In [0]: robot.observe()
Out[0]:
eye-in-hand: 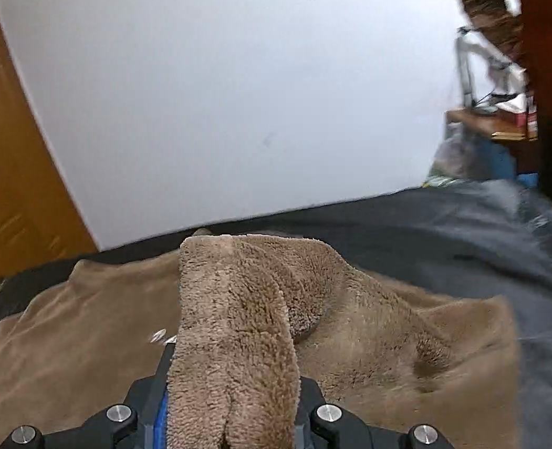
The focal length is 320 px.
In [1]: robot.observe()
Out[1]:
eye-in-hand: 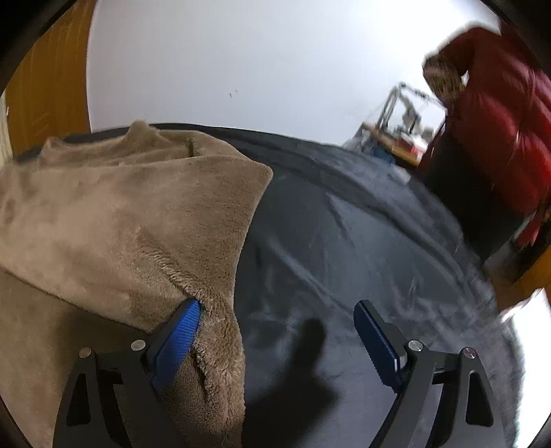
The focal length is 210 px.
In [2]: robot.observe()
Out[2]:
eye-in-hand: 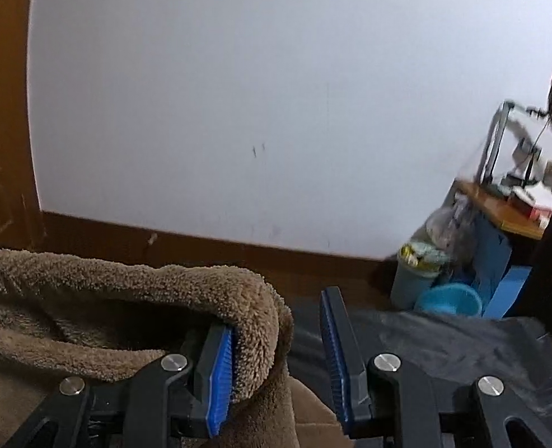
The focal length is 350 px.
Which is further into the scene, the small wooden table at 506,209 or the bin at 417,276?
bin
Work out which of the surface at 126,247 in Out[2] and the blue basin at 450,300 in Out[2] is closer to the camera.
blue basin at 450,300 in Out[2]
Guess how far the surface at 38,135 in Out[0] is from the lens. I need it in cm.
152
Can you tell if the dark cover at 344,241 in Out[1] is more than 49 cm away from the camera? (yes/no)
No.
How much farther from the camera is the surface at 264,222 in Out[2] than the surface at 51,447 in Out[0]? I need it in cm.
156
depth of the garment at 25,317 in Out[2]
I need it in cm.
10
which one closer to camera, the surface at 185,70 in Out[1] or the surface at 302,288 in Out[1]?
surface at 302,288 in Out[1]
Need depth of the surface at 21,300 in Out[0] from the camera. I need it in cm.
55
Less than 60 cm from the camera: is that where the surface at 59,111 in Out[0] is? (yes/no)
No.
